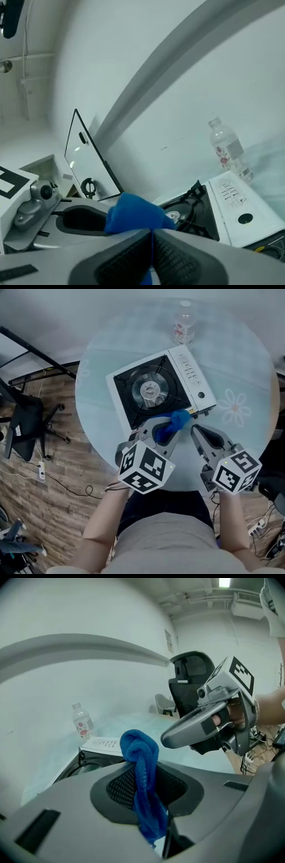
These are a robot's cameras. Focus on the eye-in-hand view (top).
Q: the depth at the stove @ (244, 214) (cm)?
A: about 14 cm
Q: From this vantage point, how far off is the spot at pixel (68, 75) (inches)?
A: about 57 in
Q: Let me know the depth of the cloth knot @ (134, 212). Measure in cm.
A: about 11 cm
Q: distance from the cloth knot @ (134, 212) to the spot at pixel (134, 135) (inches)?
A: about 43 in
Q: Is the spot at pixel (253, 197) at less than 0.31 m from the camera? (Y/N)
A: Y
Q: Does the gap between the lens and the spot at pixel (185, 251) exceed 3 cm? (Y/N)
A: Y
